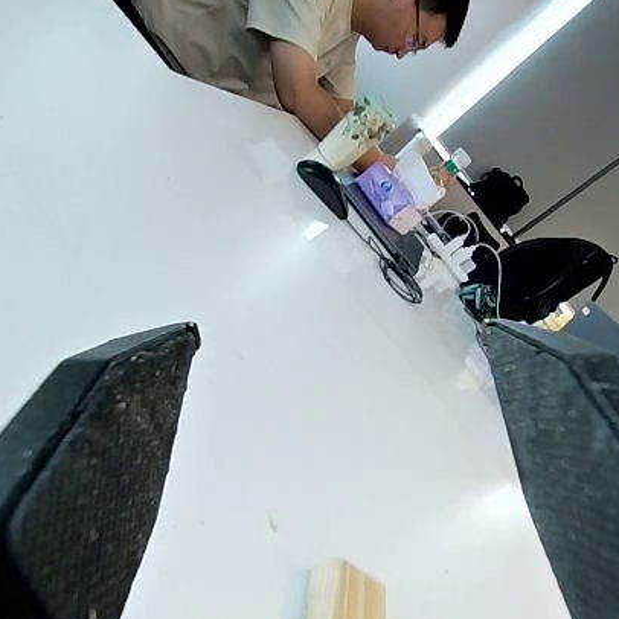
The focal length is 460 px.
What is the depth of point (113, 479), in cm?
6.7
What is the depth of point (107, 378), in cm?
6.7
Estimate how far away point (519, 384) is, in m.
0.085
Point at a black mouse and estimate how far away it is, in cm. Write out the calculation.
Pixel: (316, 174)
Endpoints: (303, 160), (347, 209)
Apparent size = sqrt((347 - 303)^2 + (209 - 160)^2) = 66 px
Real size ≈ 10.0 cm
Distance = focal length * real size / apparent size = 460 * 10.0 / 66 = 69.7 cm
